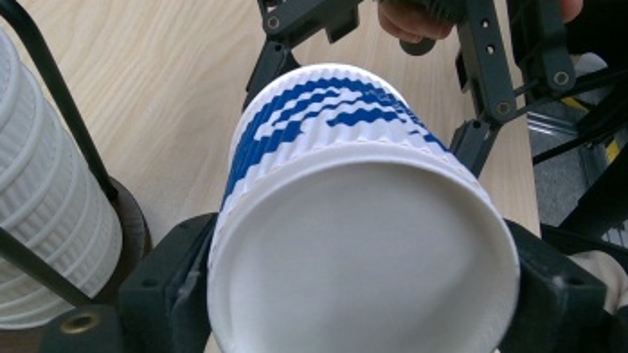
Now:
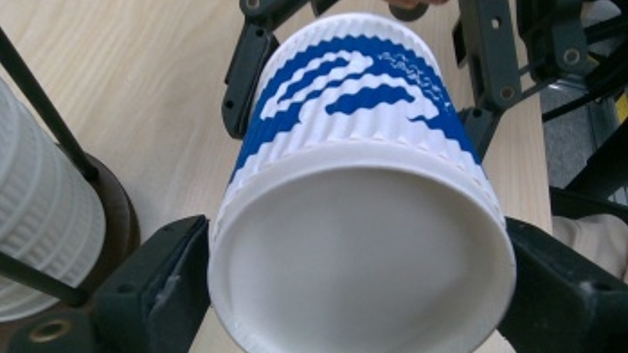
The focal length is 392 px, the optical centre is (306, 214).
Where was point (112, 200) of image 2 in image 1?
[129, 219]
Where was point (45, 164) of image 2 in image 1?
[78, 180]
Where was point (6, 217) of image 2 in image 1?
[42, 224]
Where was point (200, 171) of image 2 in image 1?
[212, 196]
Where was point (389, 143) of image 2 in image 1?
moved
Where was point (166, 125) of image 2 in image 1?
[181, 152]
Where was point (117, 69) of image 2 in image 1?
[139, 100]
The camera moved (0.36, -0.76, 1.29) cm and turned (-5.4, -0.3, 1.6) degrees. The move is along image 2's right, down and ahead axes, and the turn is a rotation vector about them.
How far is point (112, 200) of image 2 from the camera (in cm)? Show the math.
In image 1: (129, 219)
Lens distortion: small
Without the rotation = (129, 219) rotated by (5.4, 0.3, -1.6) degrees = (131, 187)
Disparity in x = 131 - 112 = 19 px
Pixels from centre = 131 - 306 = -175 px
Depth = (focal length · move right - pixels from centre · move ahead) / disparity = (392 · 0.36 - (-175) · 1.29) / 19 = (141.12 - (-225.75)) / 19 = 366.87 / 19 = 19.3 cm
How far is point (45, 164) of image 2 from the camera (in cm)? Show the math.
In image 1: (78, 180)
Lens distortion: small
Without the rotation = (78, 180) rotated by (5.4, 0.3, -1.6) degrees = (77, 149)
Disparity in x = 77 - 45 = 32 px
Pixels from centre = 77 - 306 = -229 px
Depth = (focal length · move right - pixels from centre · move ahead) / disparity = (392 · 0.36 - (-229) · 1.29) / 32 = (141.12 - (-295.41)) / 32 = 436.53 / 32 = 13.6 cm
